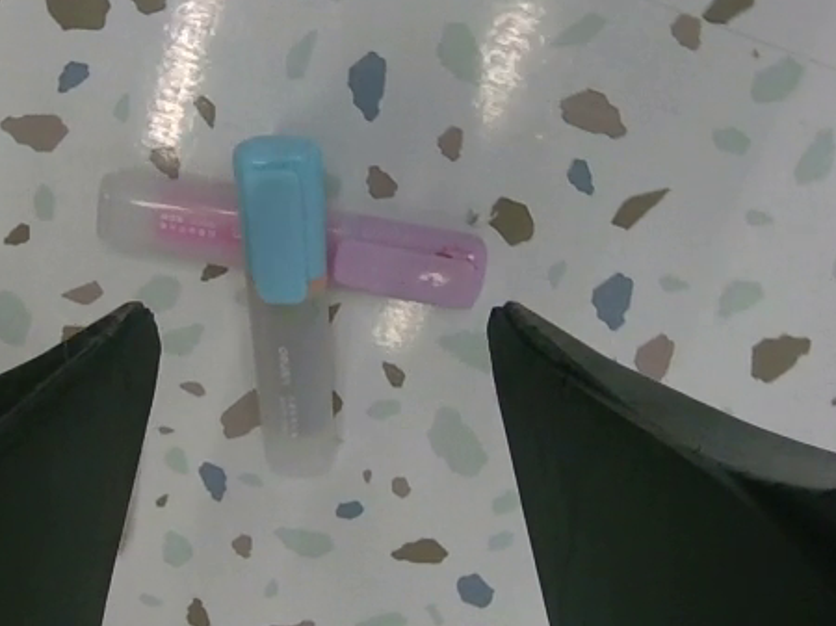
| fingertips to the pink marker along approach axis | 6.3 cm |
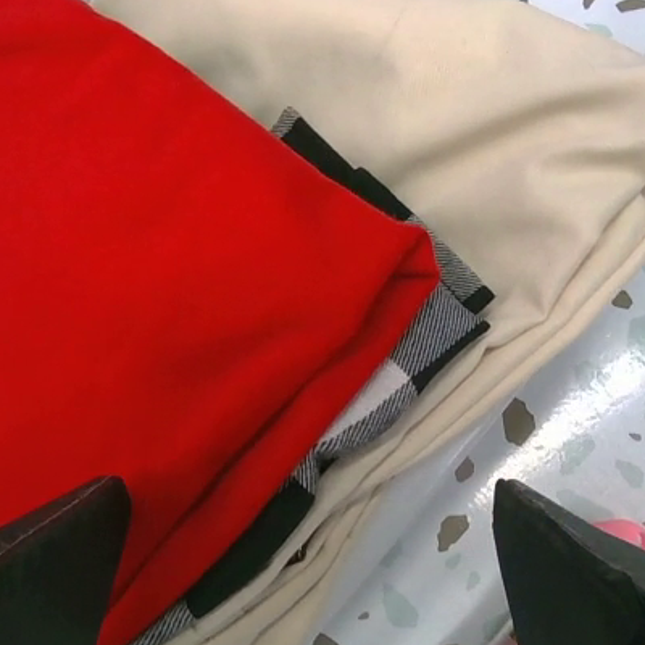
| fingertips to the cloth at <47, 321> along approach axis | 4.0 cm |
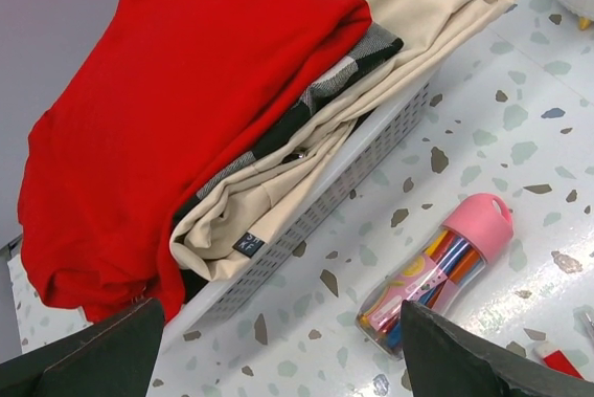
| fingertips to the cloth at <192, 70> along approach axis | 16.8 cm |
